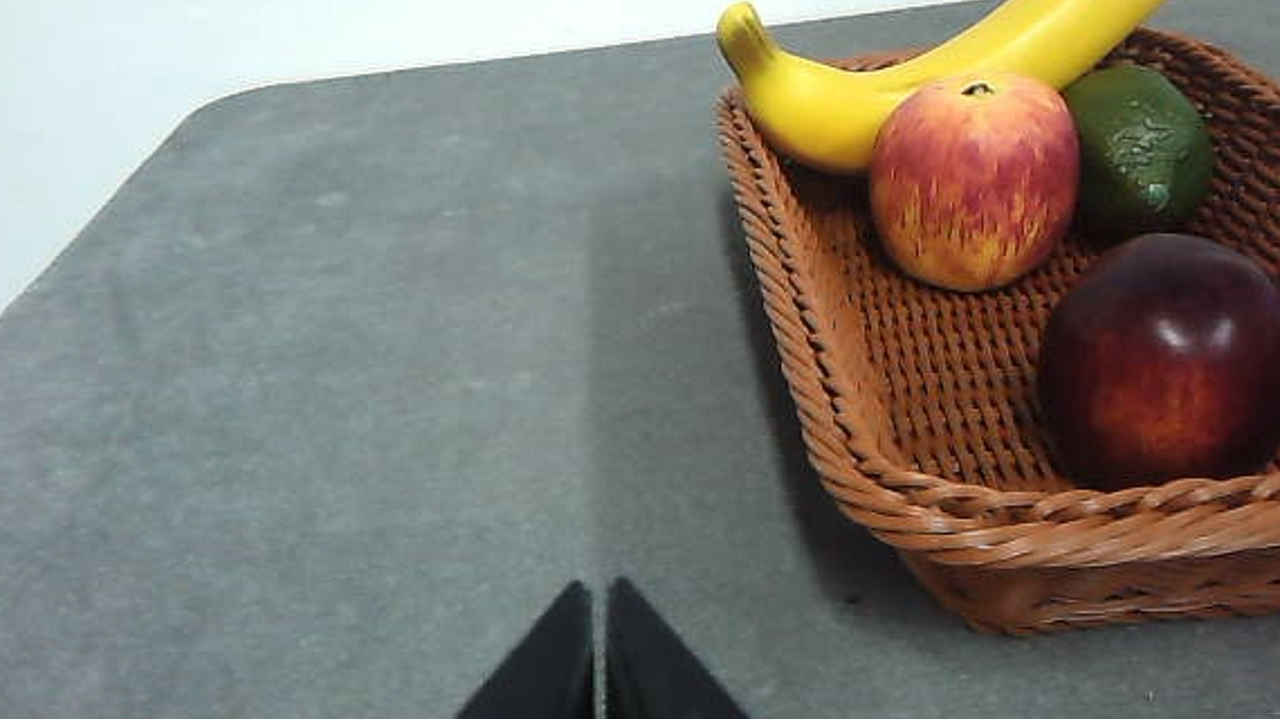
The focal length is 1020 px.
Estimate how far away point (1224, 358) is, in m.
0.242
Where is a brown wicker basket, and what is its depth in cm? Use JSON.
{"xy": [910, 376], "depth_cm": 33.1}
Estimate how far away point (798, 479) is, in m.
0.312
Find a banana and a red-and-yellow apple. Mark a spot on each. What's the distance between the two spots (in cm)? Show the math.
Banana: at (820, 111), depth ≈ 38.2 cm
Red-and-yellow apple: at (975, 156), depth ≈ 33.2 cm
Gap in the image plane ≈ 4.8 cm
Depth gap = 38.2 − 33.2 = 5.0 cm
Total distance = √(gap in the image plane² + depth gap²) = √(4.8² + 5.0²) = 6.9 cm
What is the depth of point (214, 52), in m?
0.692
